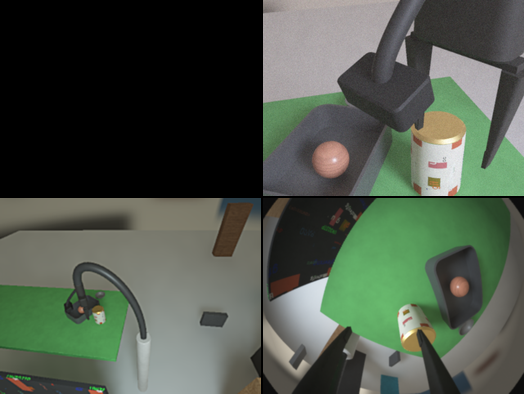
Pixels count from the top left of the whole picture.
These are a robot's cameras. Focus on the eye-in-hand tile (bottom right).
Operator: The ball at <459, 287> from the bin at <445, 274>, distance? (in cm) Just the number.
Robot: 5.7
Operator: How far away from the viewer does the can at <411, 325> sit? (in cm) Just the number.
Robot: 17.1
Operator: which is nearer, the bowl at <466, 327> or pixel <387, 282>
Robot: pixel <387, 282>
